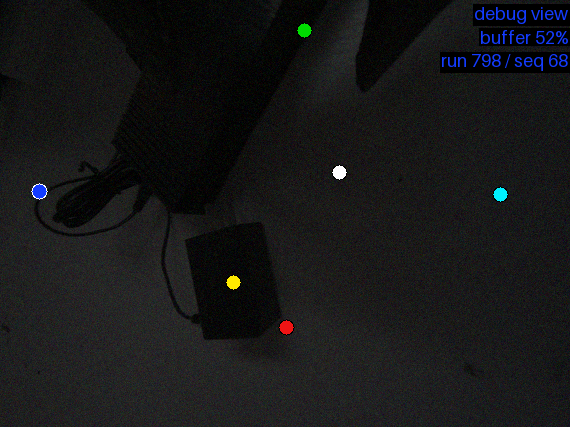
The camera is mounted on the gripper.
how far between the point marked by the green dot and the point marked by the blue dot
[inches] 11.4 inches
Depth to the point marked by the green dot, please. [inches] 4.6 inches
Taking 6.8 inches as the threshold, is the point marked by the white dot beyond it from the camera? No
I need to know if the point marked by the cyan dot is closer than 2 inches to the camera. No
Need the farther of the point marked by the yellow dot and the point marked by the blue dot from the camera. The point marked by the blue dot
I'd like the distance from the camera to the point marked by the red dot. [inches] 4.9 inches
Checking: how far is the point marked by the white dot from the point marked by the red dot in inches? 3.1 inches
